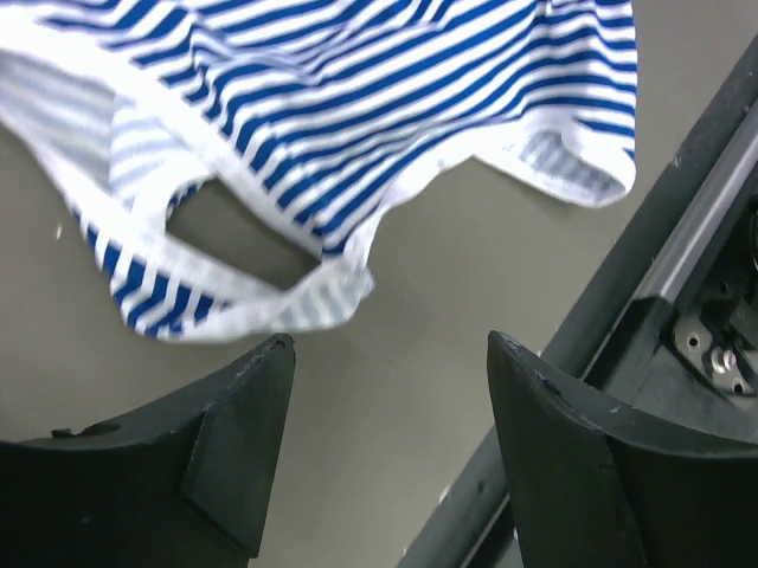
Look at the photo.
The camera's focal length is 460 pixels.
Operator: Give the along-axis distance from the fingertip plane to the striped cloth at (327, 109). Give it in cm. Digits only.
Robot: 9.0
Operator: Identify whether the striped cloth is left or right of the gripper in the image.
Robot: left
